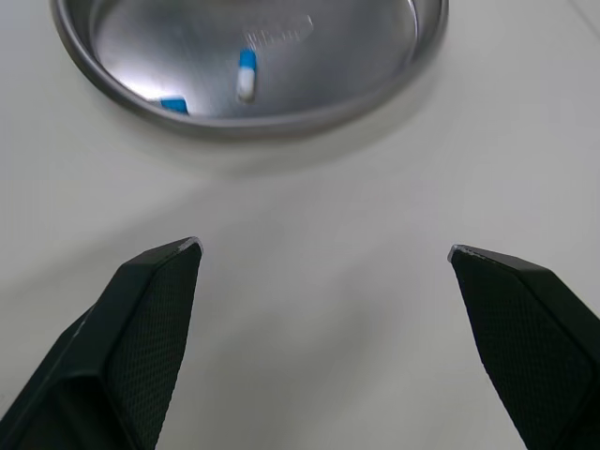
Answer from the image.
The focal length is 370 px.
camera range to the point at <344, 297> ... 132 mm
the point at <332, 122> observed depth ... 154 mm
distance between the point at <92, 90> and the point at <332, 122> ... 101 mm
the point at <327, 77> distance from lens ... 174 mm
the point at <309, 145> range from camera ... 163 mm
